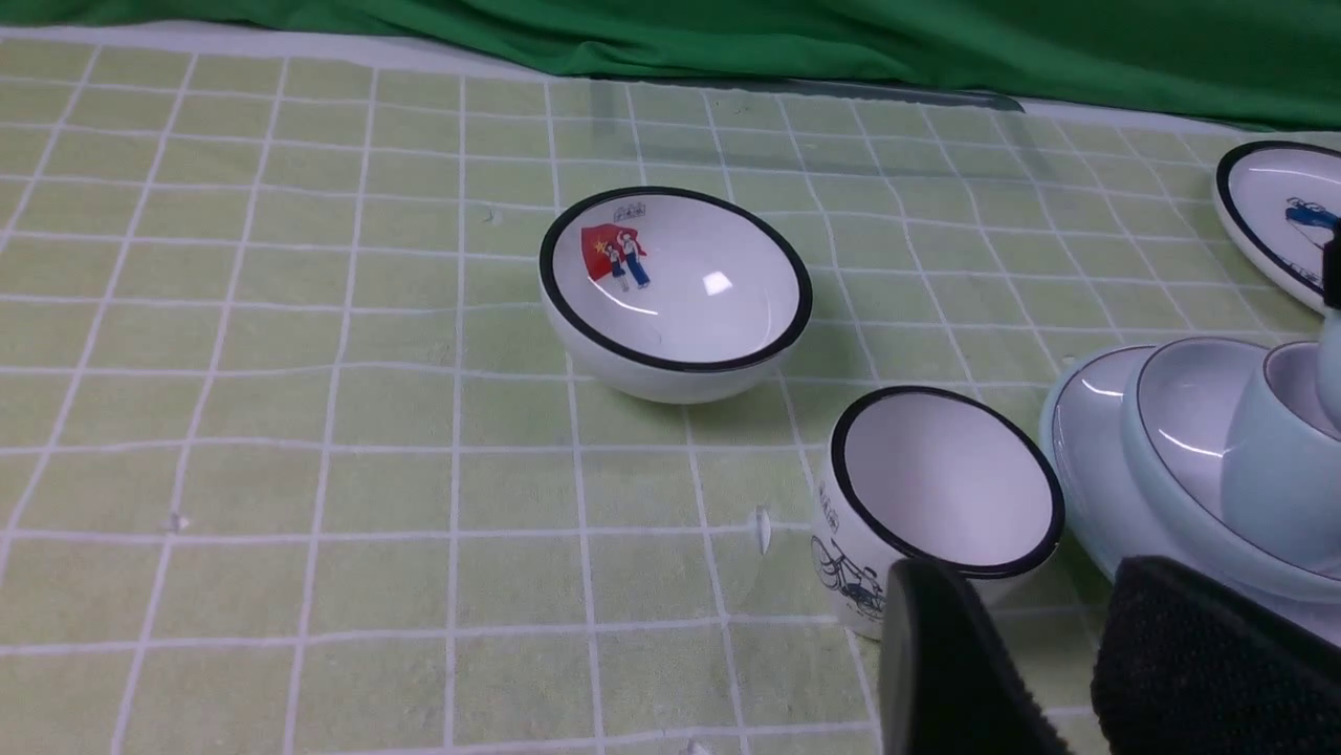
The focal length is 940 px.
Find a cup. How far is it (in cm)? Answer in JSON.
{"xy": [938, 489], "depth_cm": 33.3}
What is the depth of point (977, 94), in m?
0.62
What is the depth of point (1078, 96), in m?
0.64
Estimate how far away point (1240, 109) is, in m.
0.65
